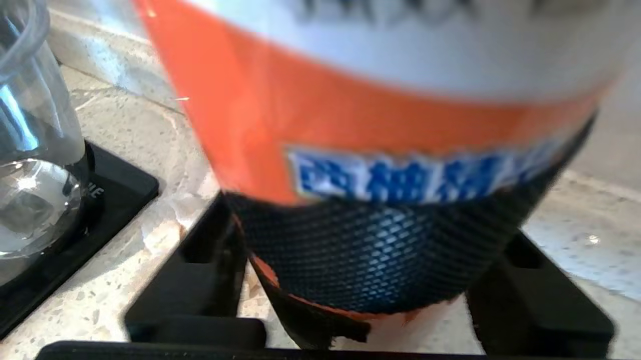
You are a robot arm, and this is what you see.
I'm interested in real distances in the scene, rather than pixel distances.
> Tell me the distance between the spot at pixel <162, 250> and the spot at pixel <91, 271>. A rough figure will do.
3 centimetres
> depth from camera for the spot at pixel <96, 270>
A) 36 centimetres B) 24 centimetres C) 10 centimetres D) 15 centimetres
D) 15 centimetres
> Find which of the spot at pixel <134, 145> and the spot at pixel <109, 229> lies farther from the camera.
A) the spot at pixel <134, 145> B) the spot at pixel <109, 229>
A) the spot at pixel <134, 145>
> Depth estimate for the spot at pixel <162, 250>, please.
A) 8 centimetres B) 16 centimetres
B) 16 centimetres
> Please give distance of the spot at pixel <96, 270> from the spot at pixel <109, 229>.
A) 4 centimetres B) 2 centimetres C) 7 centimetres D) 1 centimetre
B) 2 centimetres
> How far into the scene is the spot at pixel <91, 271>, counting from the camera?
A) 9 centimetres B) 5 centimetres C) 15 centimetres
C) 15 centimetres
